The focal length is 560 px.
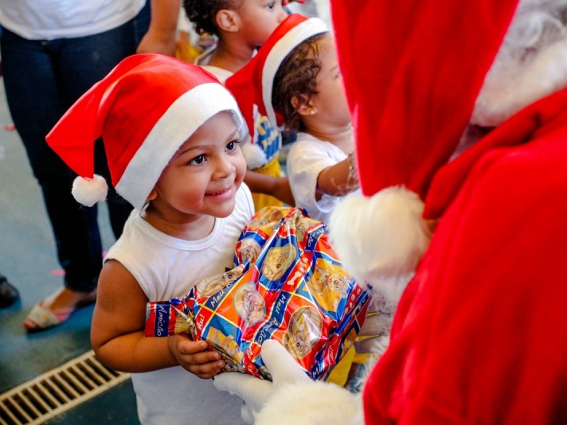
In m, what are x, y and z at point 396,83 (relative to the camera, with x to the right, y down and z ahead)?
(0.09, -0.10, 0.42)

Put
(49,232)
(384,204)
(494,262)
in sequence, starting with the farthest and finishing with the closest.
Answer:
1. (49,232)
2. (384,204)
3. (494,262)

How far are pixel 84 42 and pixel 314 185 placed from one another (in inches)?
29.0

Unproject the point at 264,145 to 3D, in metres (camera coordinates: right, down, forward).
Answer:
(-0.05, -0.19, 1.56)

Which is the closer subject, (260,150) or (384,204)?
(384,204)

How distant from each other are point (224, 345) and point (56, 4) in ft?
3.48

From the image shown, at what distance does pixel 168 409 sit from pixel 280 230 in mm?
425

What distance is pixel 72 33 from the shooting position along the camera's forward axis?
1456 millimetres

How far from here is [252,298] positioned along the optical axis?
878mm

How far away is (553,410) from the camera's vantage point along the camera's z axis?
38 cm

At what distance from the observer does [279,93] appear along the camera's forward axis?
132 centimetres

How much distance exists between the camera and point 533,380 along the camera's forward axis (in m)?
0.37

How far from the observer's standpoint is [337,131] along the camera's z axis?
136cm

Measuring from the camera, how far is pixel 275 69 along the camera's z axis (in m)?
1.28

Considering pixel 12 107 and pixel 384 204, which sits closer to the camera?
pixel 384 204

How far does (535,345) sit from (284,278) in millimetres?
556

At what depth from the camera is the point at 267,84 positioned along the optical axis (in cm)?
130

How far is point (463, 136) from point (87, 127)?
0.67 metres

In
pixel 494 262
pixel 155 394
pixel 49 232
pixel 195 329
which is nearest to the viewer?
pixel 494 262

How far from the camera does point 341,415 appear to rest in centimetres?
61

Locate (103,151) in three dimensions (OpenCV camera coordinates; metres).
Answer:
(-0.51, -0.17, 1.57)

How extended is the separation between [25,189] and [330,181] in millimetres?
1981
